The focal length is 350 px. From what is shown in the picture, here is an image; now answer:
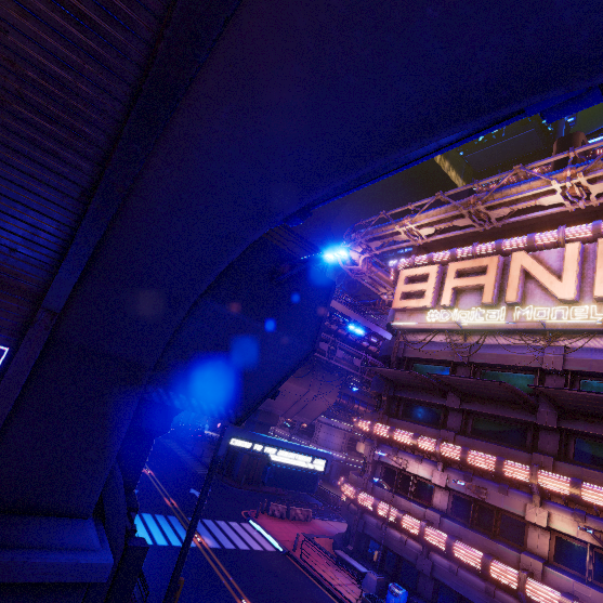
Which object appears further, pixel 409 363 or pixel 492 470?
pixel 409 363

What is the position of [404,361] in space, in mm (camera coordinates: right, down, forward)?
(7881, 4651, 27090)

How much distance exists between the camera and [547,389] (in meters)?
15.5

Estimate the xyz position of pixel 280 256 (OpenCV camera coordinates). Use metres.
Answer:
(-0.72, -1.52, 11.74)

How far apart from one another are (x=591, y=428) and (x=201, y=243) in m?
20.1

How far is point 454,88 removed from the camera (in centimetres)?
357

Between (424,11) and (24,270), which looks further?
(24,270)

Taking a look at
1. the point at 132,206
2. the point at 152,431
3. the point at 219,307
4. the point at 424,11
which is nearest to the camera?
the point at 424,11

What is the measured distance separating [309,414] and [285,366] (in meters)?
29.4

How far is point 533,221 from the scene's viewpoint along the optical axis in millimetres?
25522

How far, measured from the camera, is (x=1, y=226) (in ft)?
21.1

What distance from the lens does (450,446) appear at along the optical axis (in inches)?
812

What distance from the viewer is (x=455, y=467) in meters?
20.9

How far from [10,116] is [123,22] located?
2.79 meters

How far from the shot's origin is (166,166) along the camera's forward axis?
592 cm

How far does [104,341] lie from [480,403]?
2086cm

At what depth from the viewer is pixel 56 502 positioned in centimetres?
772

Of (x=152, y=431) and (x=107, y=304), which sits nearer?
(x=107, y=304)

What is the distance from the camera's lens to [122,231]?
23.4 ft

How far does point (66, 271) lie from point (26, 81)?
12.4 feet

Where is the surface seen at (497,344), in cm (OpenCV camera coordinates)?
(1207, 273, 2203)

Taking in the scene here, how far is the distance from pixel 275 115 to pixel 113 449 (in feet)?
28.2

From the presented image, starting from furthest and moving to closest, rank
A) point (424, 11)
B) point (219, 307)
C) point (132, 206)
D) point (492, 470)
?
point (492, 470) > point (219, 307) > point (132, 206) > point (424, 11)
